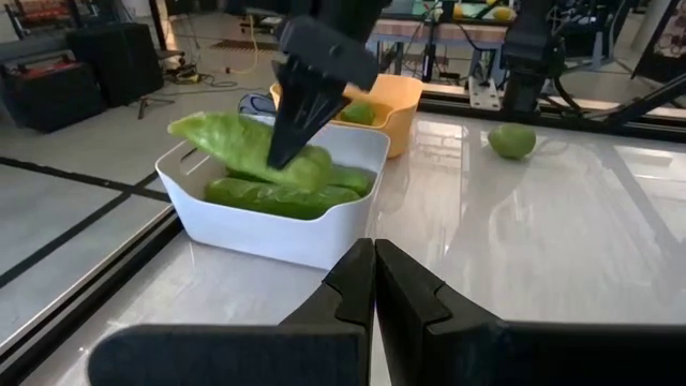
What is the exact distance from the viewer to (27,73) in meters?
2.508

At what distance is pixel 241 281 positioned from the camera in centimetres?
29.9

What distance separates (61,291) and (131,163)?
107.4 centimetres

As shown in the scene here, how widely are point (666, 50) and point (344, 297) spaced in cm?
486.4

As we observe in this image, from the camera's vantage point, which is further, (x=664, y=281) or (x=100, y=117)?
(x=100, y=117)

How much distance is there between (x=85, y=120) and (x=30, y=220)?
138.5 cm

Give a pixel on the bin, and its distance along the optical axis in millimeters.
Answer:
(268, 232), 296 millimeters

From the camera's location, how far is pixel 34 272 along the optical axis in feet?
4.704

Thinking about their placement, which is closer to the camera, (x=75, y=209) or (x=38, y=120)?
(x=75, y=209)

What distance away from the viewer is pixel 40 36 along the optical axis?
2.697 m

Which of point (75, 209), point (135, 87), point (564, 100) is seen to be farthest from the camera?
point (135, 87)

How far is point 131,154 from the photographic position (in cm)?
231.2

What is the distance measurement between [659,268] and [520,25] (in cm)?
36.8

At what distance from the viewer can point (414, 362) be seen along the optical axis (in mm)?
65

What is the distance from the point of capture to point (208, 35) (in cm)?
494.8

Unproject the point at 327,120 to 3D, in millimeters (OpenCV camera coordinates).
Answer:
(-13, -54, 251)

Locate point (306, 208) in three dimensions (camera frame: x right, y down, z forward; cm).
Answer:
(-3.7, 1.2, 32.8)

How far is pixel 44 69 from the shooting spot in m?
2.586
